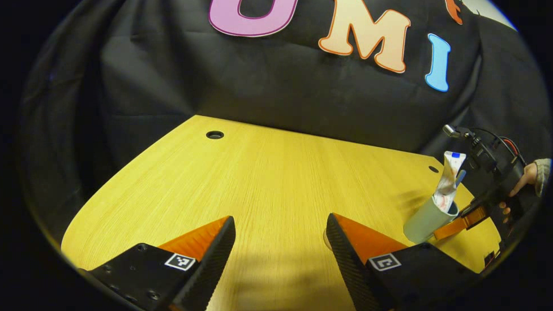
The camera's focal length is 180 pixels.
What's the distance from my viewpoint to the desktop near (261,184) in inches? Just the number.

14.6

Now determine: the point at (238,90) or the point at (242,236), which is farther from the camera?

point at (238,90)

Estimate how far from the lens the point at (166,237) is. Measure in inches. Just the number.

8.3

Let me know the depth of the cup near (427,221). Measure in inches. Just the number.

8.6

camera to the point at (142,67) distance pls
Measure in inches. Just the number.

16.9

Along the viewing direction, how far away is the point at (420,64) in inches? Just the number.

17.0

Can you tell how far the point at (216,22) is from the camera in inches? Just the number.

15.4

